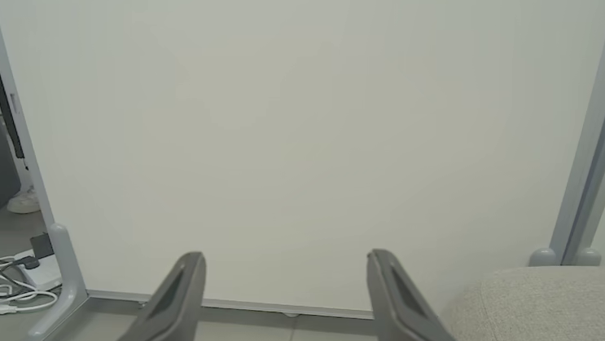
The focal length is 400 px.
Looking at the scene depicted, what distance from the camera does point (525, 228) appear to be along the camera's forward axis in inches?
27.83

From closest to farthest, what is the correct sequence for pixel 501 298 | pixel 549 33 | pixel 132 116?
pixel 501 298, pixel 549 33, pixel 132 116

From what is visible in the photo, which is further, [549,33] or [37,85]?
[37,85]

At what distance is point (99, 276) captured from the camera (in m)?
0.85

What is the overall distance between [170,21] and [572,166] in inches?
26.87

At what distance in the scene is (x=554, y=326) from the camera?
0.34 m

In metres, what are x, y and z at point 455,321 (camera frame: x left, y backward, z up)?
(-0.169, -0.431, -0.166)

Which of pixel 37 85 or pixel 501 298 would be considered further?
pixel 37 85

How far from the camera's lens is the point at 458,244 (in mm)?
731

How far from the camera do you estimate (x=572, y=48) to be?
61.6cm

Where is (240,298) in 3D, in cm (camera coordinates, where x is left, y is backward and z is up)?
(13.3, -82.2, -27.2)

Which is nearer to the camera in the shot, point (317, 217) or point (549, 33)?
point (549, 33)

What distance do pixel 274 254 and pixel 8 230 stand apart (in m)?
1.19

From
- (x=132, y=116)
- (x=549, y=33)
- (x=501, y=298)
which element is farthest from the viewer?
(x=132, y=116)

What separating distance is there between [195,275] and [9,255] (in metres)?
1.46

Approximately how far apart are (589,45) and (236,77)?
523 millimetres

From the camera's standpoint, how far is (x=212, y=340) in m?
0.82

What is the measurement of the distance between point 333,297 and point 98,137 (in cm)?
55.1

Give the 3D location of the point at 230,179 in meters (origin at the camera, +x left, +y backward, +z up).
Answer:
(0.133, -0.738, -0.018)

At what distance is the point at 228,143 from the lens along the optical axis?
0.72 m

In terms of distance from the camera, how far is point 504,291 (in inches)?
16.42

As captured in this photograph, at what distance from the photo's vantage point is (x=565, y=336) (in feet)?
1.08

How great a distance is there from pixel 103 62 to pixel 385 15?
0.47m
